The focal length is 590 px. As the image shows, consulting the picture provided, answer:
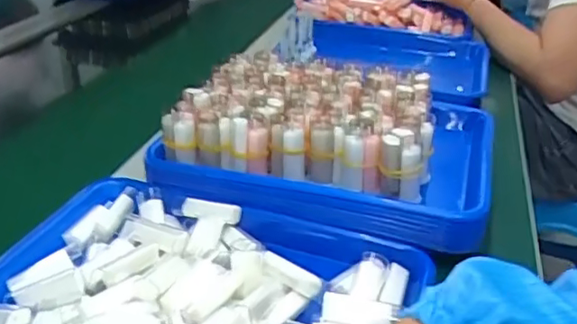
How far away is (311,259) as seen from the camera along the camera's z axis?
529 mm

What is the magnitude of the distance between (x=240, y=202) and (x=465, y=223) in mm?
198

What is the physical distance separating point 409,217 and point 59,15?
3.839 feet

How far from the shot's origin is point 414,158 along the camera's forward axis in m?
0.524

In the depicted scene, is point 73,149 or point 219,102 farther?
point 73,149

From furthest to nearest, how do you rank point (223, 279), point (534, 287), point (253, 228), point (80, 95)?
1. point (80, 95)
2. point (253, 228)
3. point (223, 279)
4. point (534, 287)

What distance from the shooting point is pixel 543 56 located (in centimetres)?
91.2

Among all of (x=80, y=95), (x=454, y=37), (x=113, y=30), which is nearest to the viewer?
(x=454, y=37)

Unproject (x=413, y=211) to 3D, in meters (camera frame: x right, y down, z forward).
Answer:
(0.105, 0.042, 0.508)

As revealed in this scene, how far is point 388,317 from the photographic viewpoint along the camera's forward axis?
43.3 cm

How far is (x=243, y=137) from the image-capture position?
0.553 meters

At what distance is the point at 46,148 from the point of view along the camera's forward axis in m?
1.569

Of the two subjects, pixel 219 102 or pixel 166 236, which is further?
pixel 219 102

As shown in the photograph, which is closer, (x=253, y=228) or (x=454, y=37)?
(x=253, y=228)

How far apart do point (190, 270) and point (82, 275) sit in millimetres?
81

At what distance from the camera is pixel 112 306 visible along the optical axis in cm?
41.8

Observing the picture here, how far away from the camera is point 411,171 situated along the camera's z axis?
1.728 ft

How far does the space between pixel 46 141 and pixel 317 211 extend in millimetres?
1231

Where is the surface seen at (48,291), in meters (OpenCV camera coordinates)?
(-0.177, 0.095, 0.434)

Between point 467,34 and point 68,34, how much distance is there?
0.861 m

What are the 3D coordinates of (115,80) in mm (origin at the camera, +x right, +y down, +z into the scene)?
(-423, -200, 1440)

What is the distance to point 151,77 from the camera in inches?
56.99
